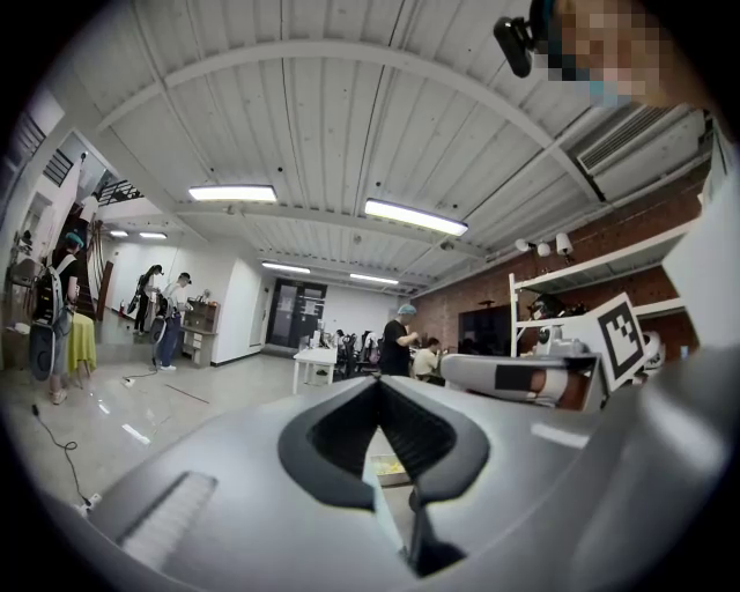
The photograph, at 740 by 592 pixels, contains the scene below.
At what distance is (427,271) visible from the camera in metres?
4.303

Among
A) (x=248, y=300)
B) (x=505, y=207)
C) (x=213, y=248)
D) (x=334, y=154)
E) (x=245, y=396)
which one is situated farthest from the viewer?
(x=248, y=300)

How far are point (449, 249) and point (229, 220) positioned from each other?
3.848 meters

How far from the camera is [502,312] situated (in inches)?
79.82

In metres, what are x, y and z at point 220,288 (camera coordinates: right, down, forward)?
(-3.145, -0.130, 2.962)

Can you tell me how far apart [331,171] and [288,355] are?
4.983 m

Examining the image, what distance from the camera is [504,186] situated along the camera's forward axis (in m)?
1.413

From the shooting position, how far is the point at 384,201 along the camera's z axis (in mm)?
1645

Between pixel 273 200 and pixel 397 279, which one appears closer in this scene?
pixel 273 200

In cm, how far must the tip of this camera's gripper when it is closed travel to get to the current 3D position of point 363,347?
430.6

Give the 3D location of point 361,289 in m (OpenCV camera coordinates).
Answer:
(-0.306, -0.152, 5.148)

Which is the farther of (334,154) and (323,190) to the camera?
(323,190)

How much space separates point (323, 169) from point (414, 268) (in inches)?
123.99

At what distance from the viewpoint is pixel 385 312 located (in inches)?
201.22

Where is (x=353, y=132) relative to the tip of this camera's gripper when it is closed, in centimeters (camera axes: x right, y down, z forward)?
(-17.1, -149.4, 110.0)

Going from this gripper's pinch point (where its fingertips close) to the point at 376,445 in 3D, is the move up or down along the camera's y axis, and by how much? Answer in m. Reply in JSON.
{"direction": "down", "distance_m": 1.678}

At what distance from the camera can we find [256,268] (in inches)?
161.63

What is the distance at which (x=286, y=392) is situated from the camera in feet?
8.386

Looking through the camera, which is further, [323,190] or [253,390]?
[253,390]

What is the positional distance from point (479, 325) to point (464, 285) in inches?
51.62

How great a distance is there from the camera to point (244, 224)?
278.3 cm

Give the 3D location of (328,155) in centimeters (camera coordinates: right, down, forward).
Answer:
(-43.2, -141.3, 146.6)

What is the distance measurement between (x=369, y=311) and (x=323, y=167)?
3955 millimetres

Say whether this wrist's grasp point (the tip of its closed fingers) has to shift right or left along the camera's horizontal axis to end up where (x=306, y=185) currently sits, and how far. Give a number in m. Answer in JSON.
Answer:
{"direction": "left", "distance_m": 0.812}

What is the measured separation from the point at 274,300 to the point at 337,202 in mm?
4000

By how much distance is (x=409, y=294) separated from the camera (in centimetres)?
523.8

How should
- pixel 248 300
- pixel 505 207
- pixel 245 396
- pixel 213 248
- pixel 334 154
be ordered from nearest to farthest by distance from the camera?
pixel 334 154 < pixel 505 207 < pixel 245 396 < pixel 213 248 < pixel 248 300
